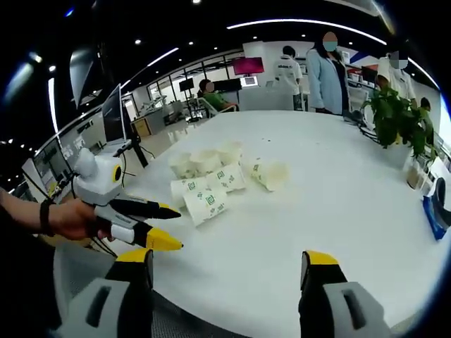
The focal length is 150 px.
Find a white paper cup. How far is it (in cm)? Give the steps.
Position in the image: (227, 177)
Endpoints: (209, 185), (242, 174)
Span in the image = √((242 - 209)² + (185 - 174)²) = 35 px
Real span ≈ 8.0 cm
Depth = focal length · real span / span in the image = 150 · 8.0 / 35 = 34.3 cm
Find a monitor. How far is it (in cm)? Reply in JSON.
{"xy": [246, 65], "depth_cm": 223.6}
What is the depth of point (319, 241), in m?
0.219
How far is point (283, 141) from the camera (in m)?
0.555
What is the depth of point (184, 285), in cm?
20.2
